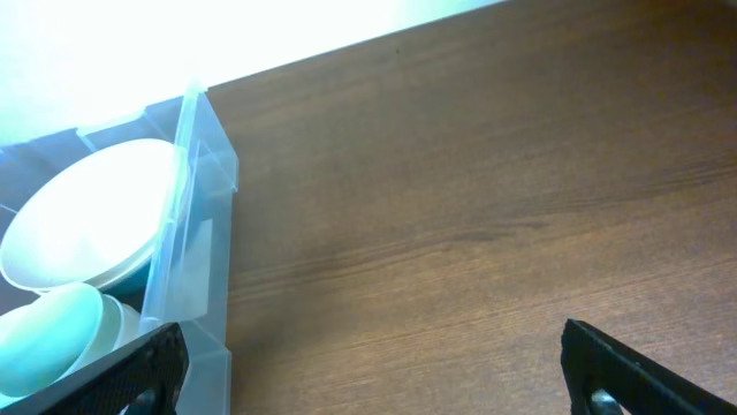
How much more forward travel do the fingers need to be level with the container seen at [182, 297] (millimeters)? Answer: 173 mm in the pointing direction.
How far laterally do the gripper fingers have to travel to be aligned with the container seen at [182, 297] (millimeters)? Answer: Roughly 151 mm left for the container seen at [182, 297].
